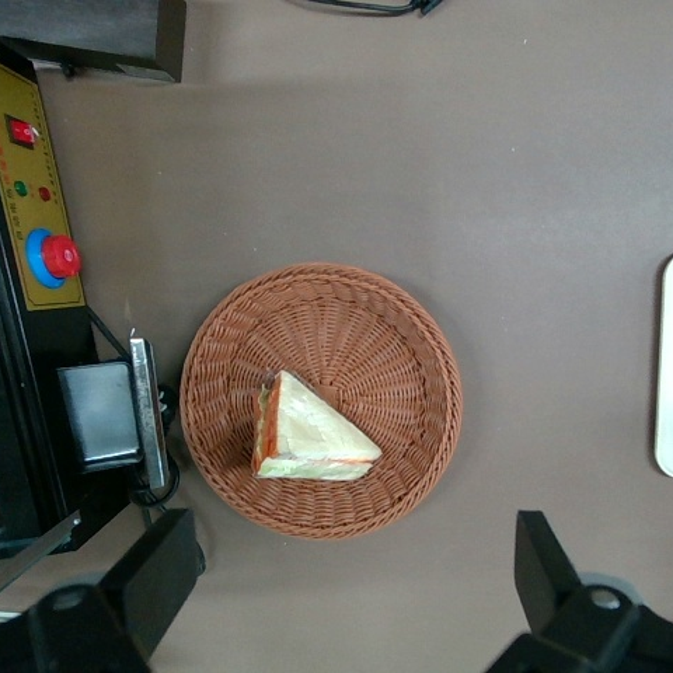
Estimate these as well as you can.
wrist frame vert delta from the gripper axis to the round reddish-brown wicker basket seen at [370, 323] (mm) = up: 3
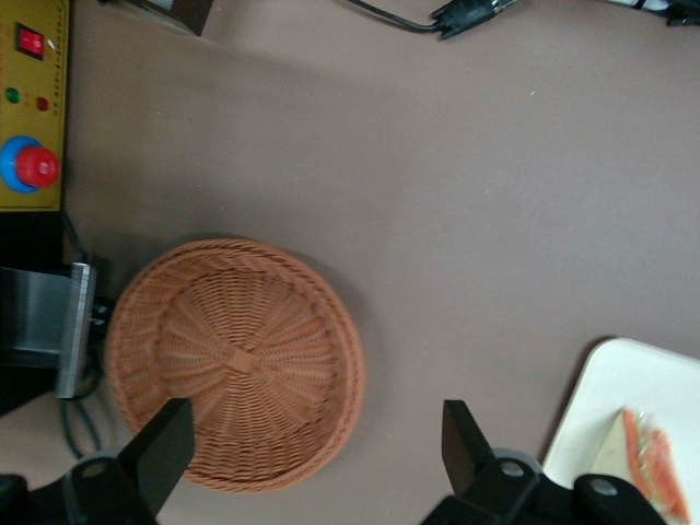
wrist frame vert delta from the gripper axis to the red button seen at [33, 164] (mm) = up: 111
